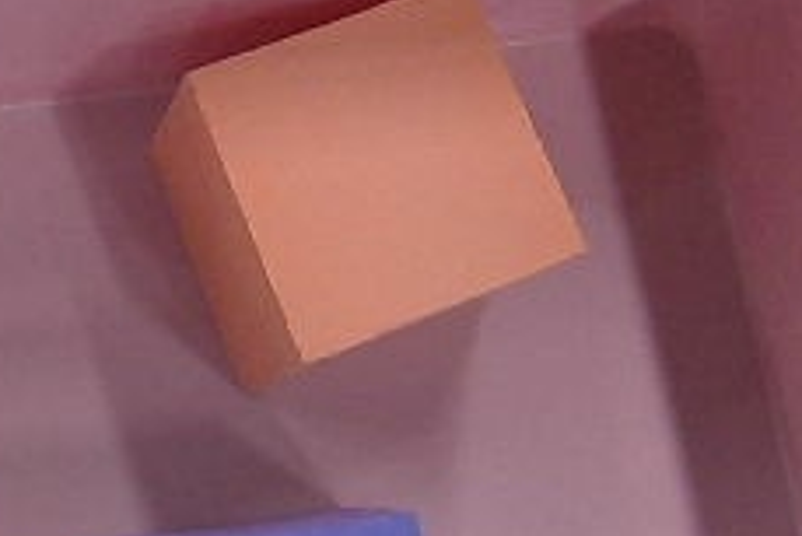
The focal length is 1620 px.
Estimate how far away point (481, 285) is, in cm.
31.8
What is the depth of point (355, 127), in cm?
32.2
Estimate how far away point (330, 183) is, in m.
0.319
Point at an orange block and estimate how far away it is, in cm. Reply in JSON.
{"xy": [362, 183], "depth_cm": 32.0}
